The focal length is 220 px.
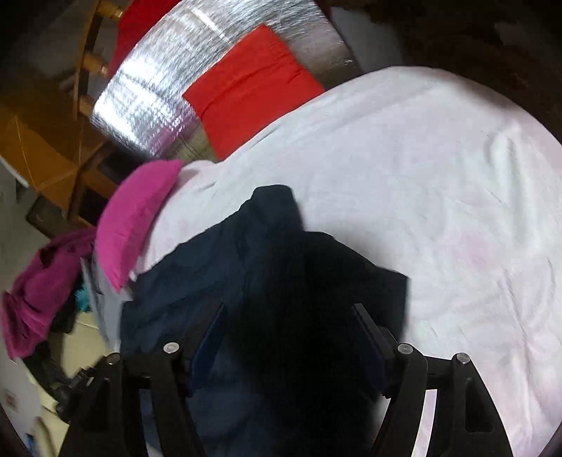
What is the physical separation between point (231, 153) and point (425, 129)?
0.502 m

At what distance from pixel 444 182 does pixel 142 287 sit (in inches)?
15.36

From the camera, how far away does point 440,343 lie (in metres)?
0.117

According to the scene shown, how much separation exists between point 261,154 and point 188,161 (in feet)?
2.050

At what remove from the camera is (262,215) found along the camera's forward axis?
203 mm

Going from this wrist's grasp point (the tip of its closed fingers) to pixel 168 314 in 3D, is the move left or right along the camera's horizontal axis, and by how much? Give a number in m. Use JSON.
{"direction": "left", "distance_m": 0.132}

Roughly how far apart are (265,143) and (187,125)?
53.9 cm

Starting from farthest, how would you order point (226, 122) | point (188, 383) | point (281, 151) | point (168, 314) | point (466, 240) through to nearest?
point (226, 122)
point (281, 151)
point (168, 314)
point (466, 240)
point (188, 383)

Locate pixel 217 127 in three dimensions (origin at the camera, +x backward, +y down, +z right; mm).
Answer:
(-576, -371, -209)

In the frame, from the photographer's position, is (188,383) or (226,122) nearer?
(188,383)

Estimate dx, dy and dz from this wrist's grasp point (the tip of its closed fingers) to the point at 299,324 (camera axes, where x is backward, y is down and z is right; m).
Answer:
(-0.012, 0.016, 0.009)

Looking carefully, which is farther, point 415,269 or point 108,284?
point 108,284

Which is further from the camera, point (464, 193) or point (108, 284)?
point (108, 284)

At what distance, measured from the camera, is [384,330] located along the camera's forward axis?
84 mm

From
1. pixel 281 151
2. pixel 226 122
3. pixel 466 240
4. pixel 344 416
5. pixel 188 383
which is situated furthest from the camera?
pixel 226 122

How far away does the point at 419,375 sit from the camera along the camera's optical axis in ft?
0.175

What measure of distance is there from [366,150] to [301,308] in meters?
0.213

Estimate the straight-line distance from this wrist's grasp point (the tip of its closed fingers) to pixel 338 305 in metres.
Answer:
0.038

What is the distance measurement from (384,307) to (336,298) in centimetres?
3.4

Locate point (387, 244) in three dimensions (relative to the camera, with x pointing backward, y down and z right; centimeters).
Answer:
(-17.9, -0.3, 9.3)

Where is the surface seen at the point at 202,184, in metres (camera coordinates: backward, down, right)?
(-0.511, -0.163, -0.211)

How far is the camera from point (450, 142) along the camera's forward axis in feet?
0.564

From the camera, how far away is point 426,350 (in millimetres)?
120

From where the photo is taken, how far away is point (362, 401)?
106mm

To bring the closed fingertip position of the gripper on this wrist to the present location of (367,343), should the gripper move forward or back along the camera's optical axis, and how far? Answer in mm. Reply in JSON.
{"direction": "back", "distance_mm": 47}

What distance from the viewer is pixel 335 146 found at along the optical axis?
28.5 cm

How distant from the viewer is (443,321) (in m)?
0.123
